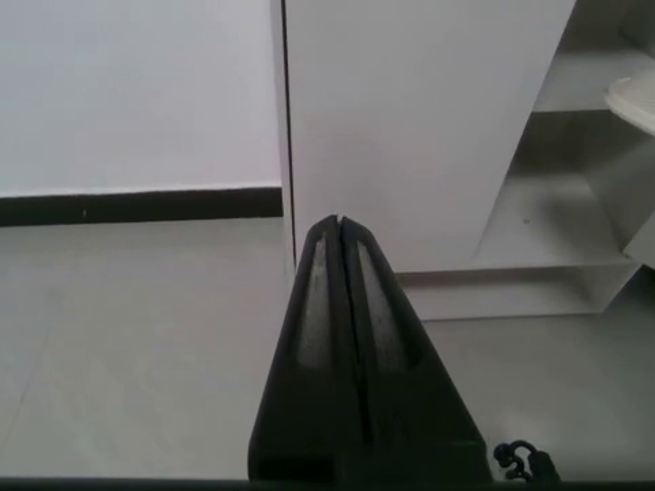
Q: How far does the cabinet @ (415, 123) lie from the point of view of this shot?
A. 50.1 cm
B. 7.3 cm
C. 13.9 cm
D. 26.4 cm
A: A.
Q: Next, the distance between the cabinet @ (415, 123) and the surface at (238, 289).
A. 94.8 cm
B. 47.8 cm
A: B.
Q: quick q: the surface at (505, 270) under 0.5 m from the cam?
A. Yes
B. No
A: B.
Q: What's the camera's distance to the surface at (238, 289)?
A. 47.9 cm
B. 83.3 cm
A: B.
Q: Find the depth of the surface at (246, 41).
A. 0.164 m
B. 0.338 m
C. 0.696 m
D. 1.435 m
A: C.
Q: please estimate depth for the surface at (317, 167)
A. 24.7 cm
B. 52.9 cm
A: B.
